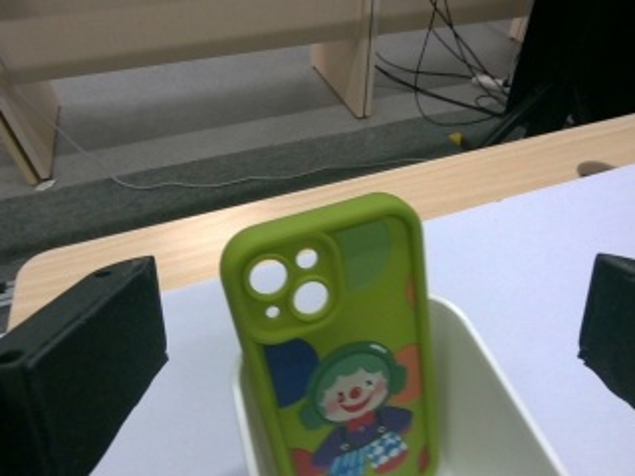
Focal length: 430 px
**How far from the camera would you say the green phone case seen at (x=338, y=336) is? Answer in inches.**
I'd say 6.5 in.

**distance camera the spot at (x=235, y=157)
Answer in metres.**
It's 1.601 m away.

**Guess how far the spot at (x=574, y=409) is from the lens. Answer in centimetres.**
That's 24.4 cm.

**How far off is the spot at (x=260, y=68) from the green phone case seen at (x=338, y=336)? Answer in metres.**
Roughly 2.200 m in a straight line.

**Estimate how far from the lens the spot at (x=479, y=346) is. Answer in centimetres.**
It's 16.7 cm away.

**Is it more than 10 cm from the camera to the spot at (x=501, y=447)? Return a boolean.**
True

